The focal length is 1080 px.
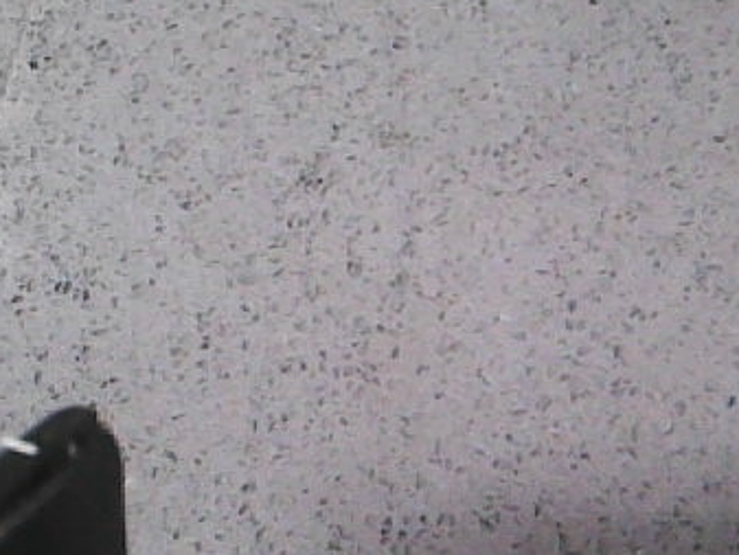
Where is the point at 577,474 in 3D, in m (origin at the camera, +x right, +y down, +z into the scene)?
(0.046, 0.043, 0.239)

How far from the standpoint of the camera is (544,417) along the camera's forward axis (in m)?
0.244

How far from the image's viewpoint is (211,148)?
0.912 feet

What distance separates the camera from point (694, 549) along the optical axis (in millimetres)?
231

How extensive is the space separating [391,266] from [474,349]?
29 mm

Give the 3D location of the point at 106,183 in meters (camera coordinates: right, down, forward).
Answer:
(-0.066, -0.024, 0.276)

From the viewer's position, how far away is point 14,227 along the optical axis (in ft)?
0.894

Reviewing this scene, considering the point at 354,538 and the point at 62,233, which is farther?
the point at 62,233

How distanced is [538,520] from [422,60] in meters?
0.122

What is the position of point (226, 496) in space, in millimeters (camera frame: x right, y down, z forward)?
(-31, 47, 243)

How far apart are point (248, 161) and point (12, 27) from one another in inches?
3.13

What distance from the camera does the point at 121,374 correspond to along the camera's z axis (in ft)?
0.838

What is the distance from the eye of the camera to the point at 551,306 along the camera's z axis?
0.834 feet

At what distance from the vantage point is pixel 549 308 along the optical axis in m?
0.254

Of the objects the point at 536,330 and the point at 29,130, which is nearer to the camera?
the point at 536,330

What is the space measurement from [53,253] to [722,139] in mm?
169

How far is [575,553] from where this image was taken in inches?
9.15

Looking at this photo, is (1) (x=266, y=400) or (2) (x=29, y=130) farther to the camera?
(2) (x=29, y=130)

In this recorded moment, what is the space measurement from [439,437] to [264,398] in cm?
4.1

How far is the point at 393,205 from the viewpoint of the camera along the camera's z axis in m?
0.268

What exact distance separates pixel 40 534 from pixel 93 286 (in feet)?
0.560
